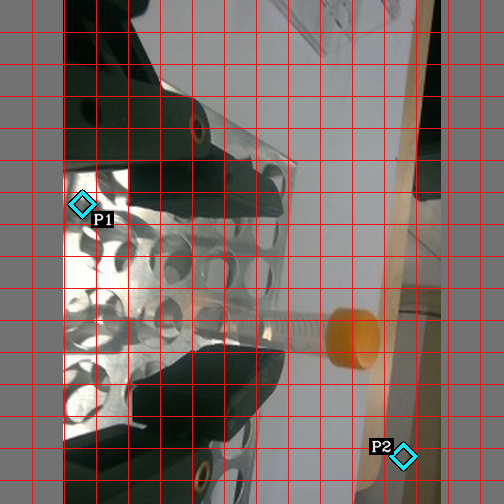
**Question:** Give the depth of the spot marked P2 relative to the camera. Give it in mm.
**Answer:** 2063 millimetres.

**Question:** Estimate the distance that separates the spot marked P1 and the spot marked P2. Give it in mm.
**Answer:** 2532 millimetres.

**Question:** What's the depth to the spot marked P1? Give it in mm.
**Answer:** 106 millimetres.

